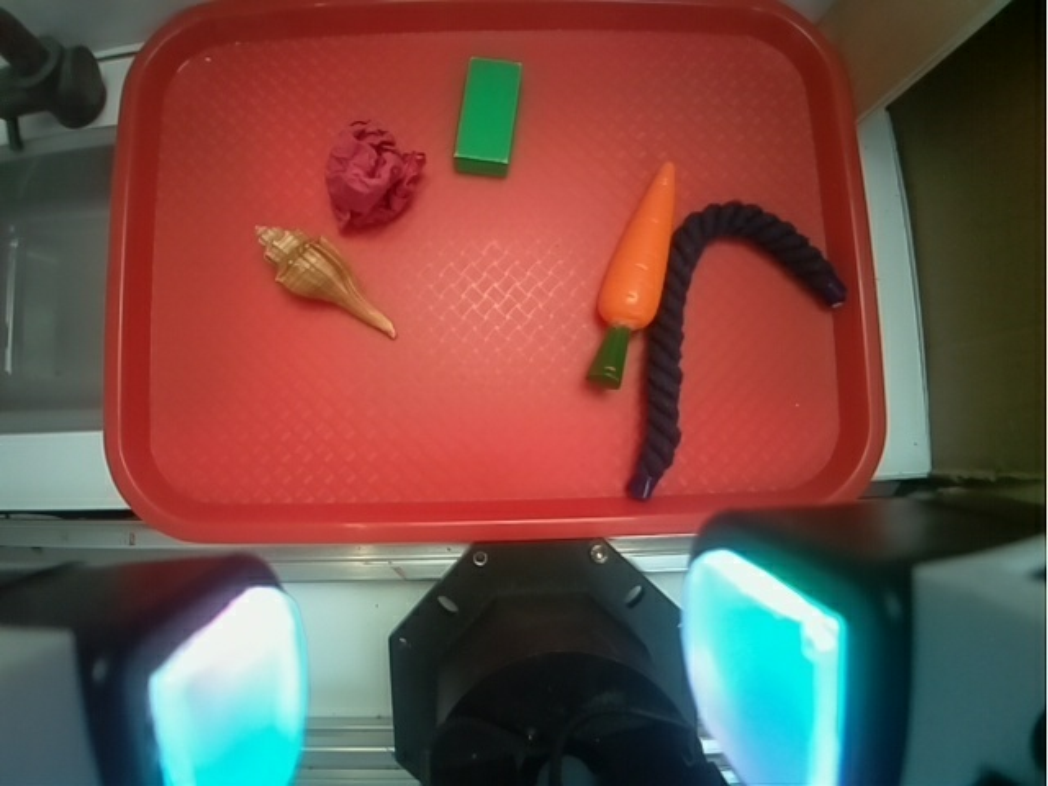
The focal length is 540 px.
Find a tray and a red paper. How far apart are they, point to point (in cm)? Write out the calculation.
Tray: at (411, 459), depth ≈ 27.9 cm
Red paper: at (374, 174), depth ≈ 26.3 cm
Gap in the image plane ≈ 14.3 cm
Depth gap = 27.9 − 26.3 = 1.6 cm
Distance = √(gap in the image plane² + depth gap²) = √(14.3² + 1.6²) = 14.4 cm
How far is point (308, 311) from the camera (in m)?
0.28
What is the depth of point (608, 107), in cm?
29.5
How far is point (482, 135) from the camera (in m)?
0.28
